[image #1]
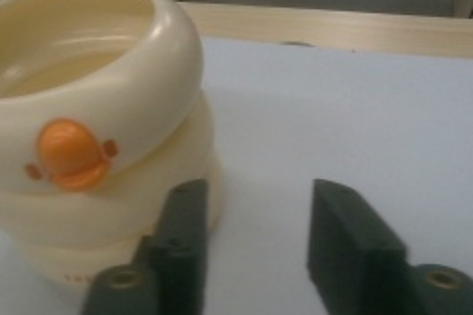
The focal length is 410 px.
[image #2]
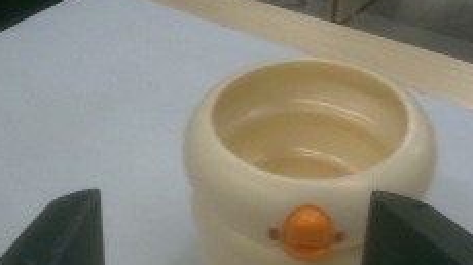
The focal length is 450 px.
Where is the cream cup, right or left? Right.
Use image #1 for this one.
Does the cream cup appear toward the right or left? Left.
